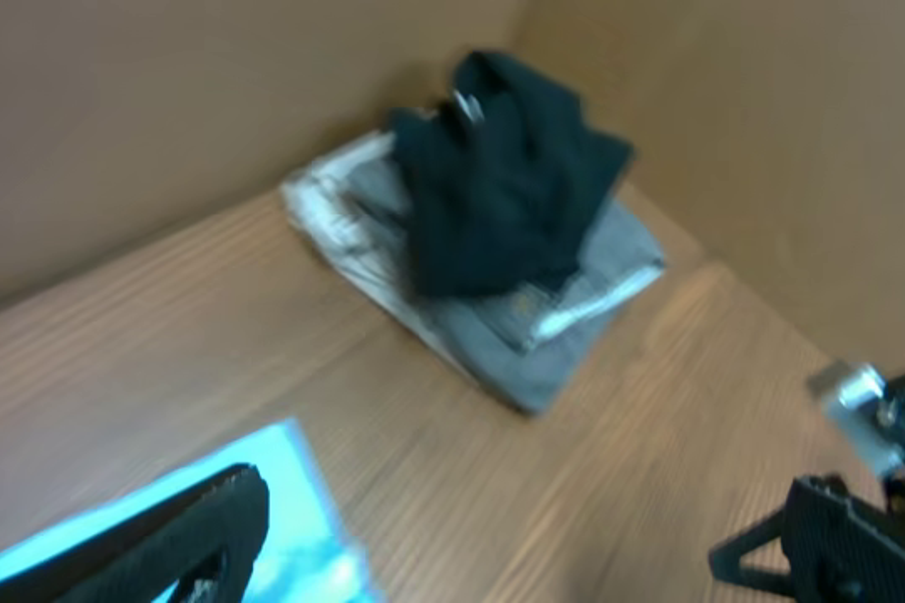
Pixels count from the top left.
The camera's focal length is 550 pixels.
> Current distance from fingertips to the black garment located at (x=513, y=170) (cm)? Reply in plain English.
From the fingertips, the distance to the black garment located at (x=513, y=170) comes to 39.3cm.
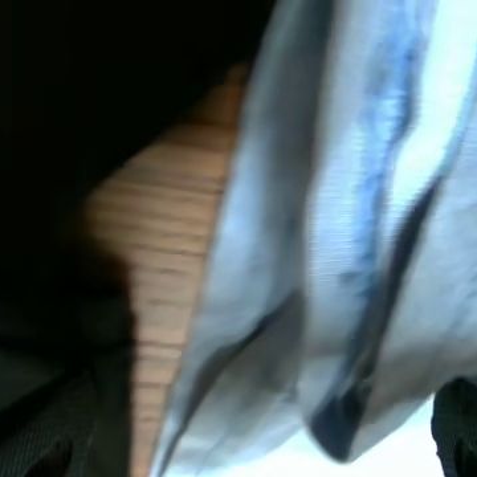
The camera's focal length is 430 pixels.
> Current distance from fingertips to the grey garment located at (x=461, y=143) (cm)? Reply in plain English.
From the fingertips, the distance to the grey garment located at (x=461, y=143) comes to 6.5cm.
